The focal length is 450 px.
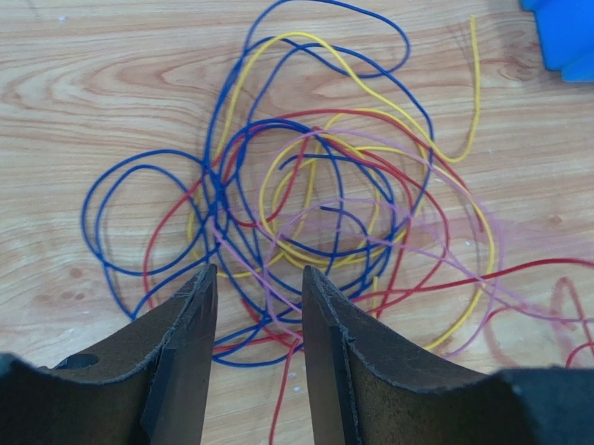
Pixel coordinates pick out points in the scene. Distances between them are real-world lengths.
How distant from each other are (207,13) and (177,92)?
0.050m

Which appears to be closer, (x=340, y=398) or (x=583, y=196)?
(x=340, y=398)

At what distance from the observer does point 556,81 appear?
0.996 ft

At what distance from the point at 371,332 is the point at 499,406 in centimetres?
6.0

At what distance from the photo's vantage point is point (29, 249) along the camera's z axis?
202mm

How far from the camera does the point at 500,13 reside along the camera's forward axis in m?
0.299

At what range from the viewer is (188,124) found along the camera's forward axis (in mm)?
232

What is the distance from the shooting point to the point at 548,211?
0.287 metres

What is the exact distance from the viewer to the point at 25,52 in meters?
0.214

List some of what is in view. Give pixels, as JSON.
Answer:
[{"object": "cables", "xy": [311, 199]}]

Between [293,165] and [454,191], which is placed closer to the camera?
[293,165]

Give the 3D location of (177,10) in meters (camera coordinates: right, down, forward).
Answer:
(-0.066, -0.116, 0.239)

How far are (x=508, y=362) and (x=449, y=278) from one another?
0.059 metres

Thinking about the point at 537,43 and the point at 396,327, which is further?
the point at 537,43

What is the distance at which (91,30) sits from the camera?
22.5cm

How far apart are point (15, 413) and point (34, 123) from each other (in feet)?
0.718

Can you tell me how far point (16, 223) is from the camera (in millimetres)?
202

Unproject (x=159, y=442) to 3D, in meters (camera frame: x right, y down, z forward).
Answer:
(-0.020, 0.031, 0.062)
